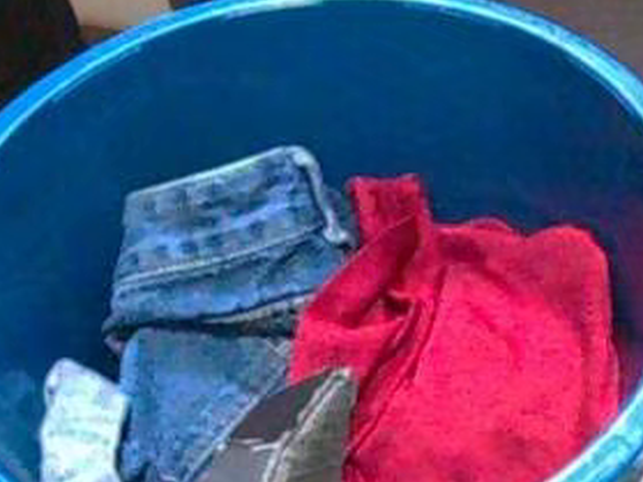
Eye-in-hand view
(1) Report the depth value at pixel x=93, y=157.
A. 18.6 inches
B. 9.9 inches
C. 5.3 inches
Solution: A
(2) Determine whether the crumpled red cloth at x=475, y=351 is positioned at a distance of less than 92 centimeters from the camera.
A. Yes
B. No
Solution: A
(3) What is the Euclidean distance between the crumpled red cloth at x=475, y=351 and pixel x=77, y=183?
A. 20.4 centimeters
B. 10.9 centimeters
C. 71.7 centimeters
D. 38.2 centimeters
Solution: A
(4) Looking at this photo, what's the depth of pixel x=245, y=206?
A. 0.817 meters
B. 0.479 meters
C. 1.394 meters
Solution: B
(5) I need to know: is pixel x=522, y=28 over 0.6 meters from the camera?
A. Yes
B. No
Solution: B
